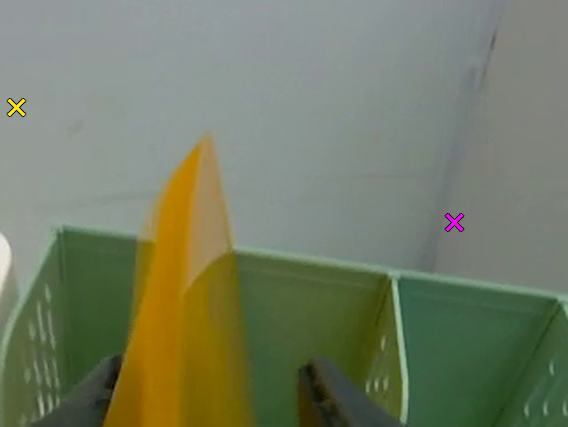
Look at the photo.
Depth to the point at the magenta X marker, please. About 62.6 cm.
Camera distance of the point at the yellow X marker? Somewhere near 48.0 cm.
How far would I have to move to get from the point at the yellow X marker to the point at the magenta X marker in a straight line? approx 37.8 cm
